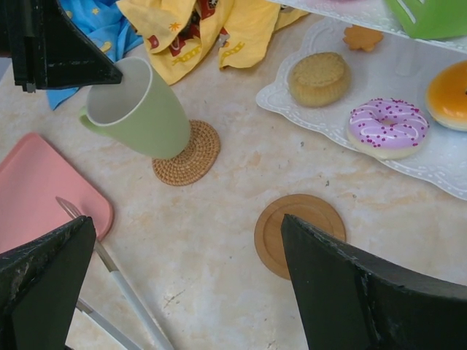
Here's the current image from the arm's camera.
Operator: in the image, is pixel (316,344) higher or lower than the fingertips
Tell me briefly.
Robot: Pixel (316,344) is lower in the image.
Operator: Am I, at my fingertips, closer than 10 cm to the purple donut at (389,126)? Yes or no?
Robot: No.
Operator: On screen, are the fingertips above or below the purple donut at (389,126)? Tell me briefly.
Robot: In the picture, the fingertips are below the purple donut at (389,126).
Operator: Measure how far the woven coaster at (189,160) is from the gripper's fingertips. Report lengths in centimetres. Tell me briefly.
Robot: Distance is 27.3 cm.
